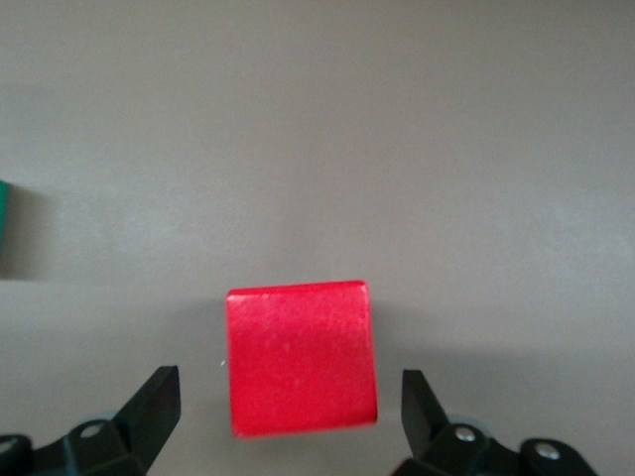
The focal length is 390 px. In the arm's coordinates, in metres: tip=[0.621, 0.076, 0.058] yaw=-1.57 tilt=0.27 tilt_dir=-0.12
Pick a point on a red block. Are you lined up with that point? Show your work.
Red block: at (301, 357)
Going straight down, the gripper lands at: (294, 379)
Error right in the picture ≈ 0.003 m
Error up in the picture ≈ 0.014 m
Picture right, in the arm's axes = (cos(yaw), sin(yaw)) = (cos(-1.57), sin(-1.57)) = (0.001, -1.000)
Picture up, in the arm's axes = (-sin(yaw), cos(yaw)) = (1.000, 0.001)
Move = error right * picture right + error up * picture up = 0.003 * (0.001, -1.000) + 0.014 * (1.000, 0.001) = (0.014, -0.003) m
Target = tip + move = (0.621, 0.076) + (0.014, -0.003) = (0.635, 0.073) m
Length of the move = sqrt(0.014^2 + (-0.003)^2) = 0.014 m
Lined up (within 0.02 m)? 0.014 < 0.02, so yes
